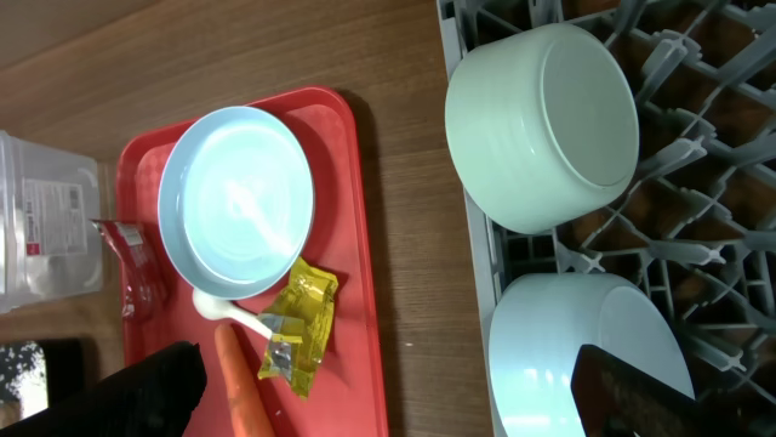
Query: From the wrist camera's view, if the gripper slides right, is it moving toward or away from the yellow wrapper?
Result: Away from
Query: Should a planner that only sees the left half of the picture be able to grasp the light blue plate seen at column 235, row 189?
Result: Yes
